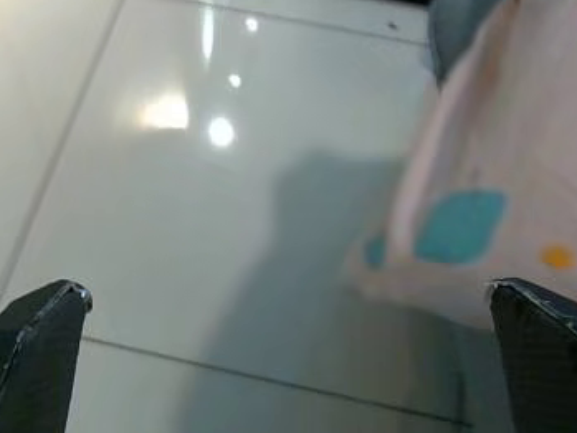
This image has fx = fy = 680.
In the real scene, the point at (539, 96) and the point at (243, 15) are separated by 68.7 centimetres, point to point.
Measured from the camera, the point at (243, 15) is 103.2 centimetres away.
The point at (539, 96) sits 42.5 centimetres from the camera.
The distance from the camera to the point at (485, 235) is 40.8 centimetres.
The distance from the camera to the point at (98, 223) is 85.2 centimetres.
Going straight from the point at (562, 109) to the point at (448, 12) covers 25.0 centimetres.
The point at (354, 380) lies at roughly 82.8 centimetres from the camera.
As far as I can tell, the point at (562, 109) is 41.4 centimetres from the camera.
